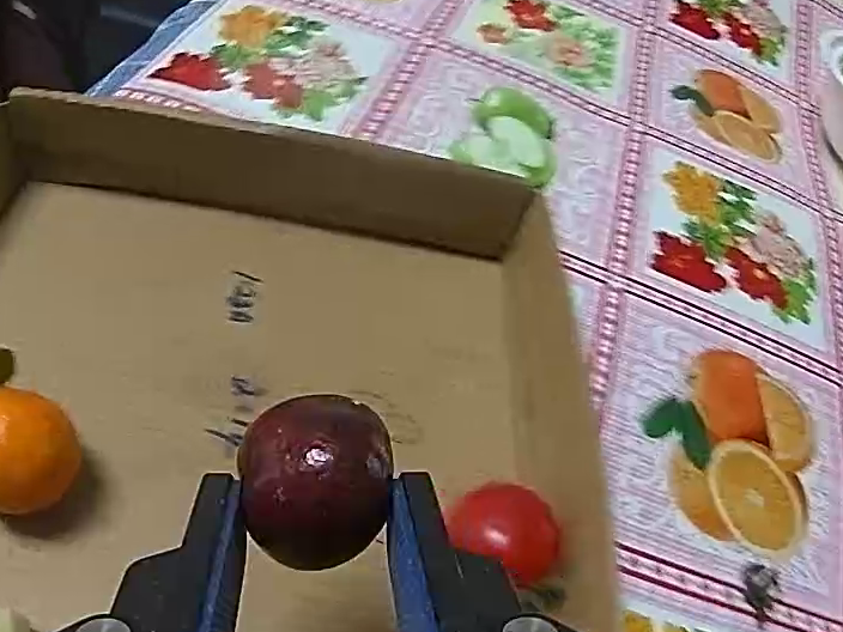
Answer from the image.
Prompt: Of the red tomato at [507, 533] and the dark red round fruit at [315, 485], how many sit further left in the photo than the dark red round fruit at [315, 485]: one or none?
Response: none

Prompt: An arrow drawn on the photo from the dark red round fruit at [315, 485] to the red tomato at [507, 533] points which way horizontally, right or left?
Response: right

